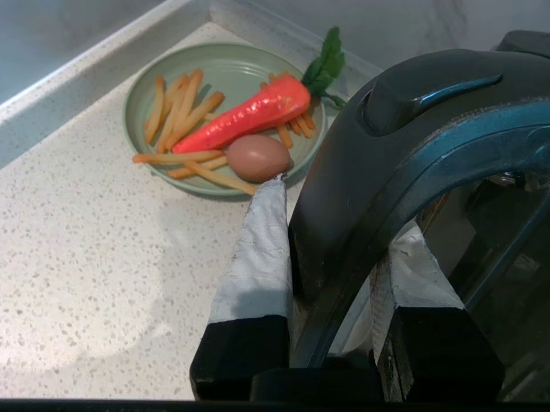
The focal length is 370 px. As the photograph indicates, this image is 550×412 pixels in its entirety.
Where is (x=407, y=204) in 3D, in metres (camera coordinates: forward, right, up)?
(0.091, 0.033, 0.000)

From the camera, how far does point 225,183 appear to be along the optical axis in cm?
33.9

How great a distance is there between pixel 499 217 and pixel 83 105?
40.5 cm

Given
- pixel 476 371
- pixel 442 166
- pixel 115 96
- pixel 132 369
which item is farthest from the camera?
pixel 115 96

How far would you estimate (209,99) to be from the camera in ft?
1.312

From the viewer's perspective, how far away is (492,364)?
6.7 centimetres

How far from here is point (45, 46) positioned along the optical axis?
1.138ft

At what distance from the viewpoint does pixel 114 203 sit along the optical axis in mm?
352

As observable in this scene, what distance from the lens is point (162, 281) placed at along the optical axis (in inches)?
12.57

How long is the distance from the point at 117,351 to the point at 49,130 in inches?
9.16

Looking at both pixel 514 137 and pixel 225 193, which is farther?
pixel 225 193

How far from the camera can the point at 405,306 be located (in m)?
0.081

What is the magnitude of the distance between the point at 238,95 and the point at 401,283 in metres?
0.363

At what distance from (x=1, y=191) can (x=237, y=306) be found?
1.173 ft

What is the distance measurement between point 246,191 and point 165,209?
0.081m

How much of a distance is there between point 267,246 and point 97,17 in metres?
0.379

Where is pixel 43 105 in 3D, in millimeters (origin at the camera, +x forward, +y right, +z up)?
(361, -217, 95)

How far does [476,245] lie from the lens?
135mm

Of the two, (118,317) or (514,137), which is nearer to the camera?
(514,137)

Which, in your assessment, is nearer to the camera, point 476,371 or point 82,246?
point 476,371

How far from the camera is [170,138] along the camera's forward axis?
37.1 cm

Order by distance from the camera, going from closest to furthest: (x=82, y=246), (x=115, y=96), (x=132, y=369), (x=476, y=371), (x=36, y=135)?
(x=476, y=371), (x=132, y=369), (x=82, y=246), (x=36, y=135), (x=115, y=96)

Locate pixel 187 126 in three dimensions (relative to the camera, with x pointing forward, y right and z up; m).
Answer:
(0.379, -0.087, 0.079)
